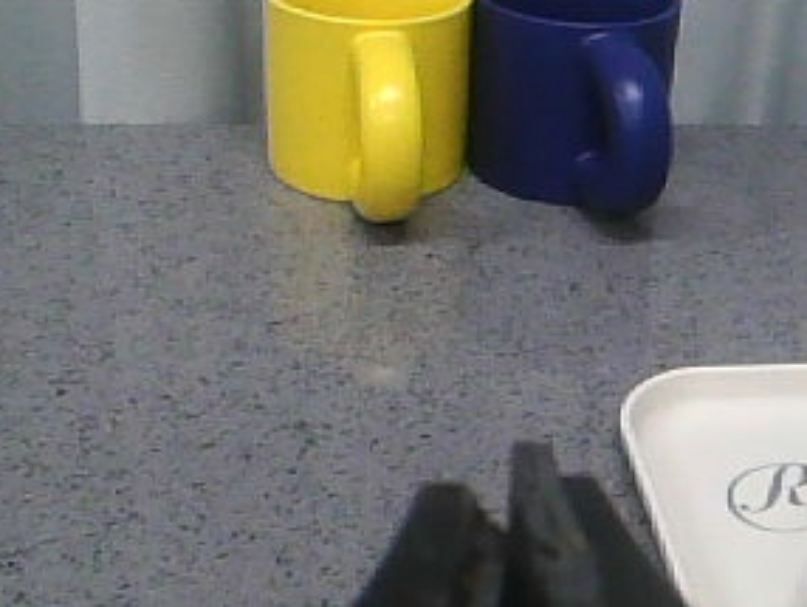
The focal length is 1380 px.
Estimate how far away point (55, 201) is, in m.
0.570
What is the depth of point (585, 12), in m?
0.628
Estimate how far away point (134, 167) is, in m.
0.604
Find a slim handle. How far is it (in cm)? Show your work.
Pixel: (390, 170)
Endpoints: (387, 32), (387, 221)
Apparent span = 221 − 32 = 189 px
Real span ≈ 7.4 cm
Distance from the camera = focal length × real span ÷ apparent span = 1380 × 7.4 ÷ 189 = 54.0 cm
